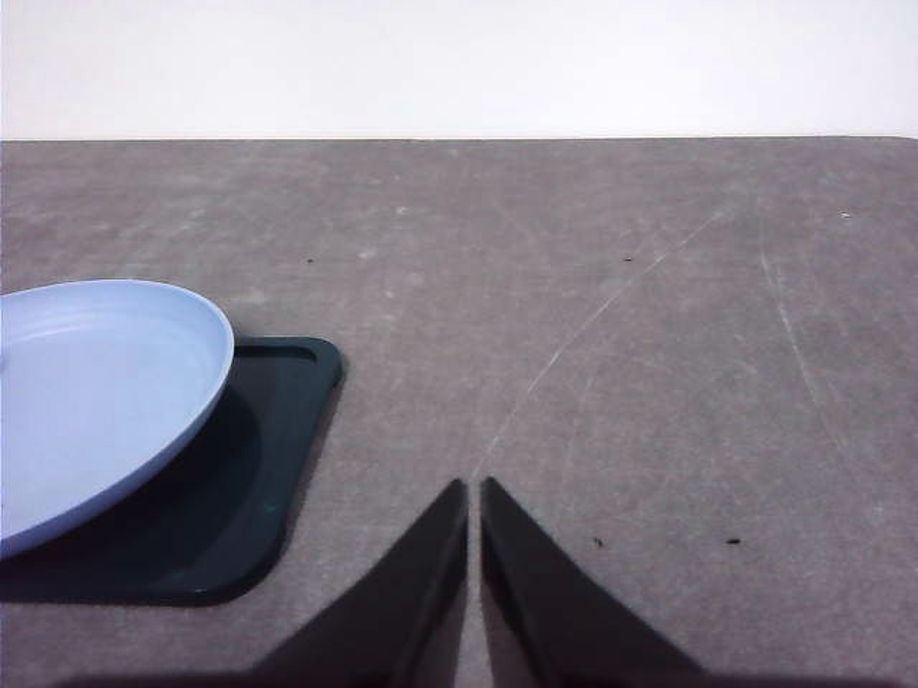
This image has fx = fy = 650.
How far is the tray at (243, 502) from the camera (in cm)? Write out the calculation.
True size: about 15.2 cm
Opposite edges: (94, 604), (343, 372)
Size in the image = sqrt((343 - 94)^2 + (604 - 372)^2) = 340 px
Distance = focal length * true size / size in the image = 650 * 15.2 / 340 = 29.1 cm
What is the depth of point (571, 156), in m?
0.650
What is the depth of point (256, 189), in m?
0.579
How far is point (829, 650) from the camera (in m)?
0.218
